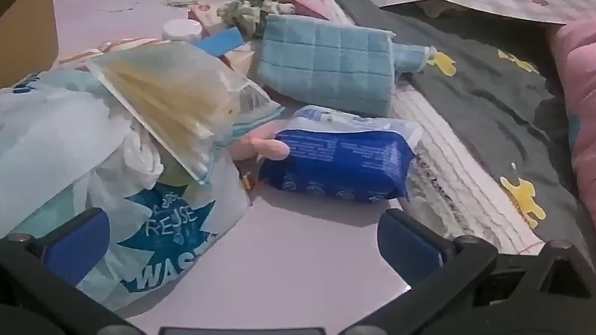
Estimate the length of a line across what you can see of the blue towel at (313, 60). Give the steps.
Actual size ≈ 15.9 cm
Edge pixels: (260, 50), (395, 76)
Size in the image = √((395 - 260)² + (76 - 50)²) = 137 px
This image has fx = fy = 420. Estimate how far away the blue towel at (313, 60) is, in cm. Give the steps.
Depth = focal length · actual size / size in the image = 420 · 15.9 / 137 = 48.7 cm
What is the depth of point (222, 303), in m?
0.28
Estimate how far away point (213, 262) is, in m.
0.31
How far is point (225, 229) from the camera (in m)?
0.31
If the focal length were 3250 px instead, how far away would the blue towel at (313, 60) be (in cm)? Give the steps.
Depth = focal length · actual size / size in the image = 3250 · 15.9 / 137 = 377.2 cm
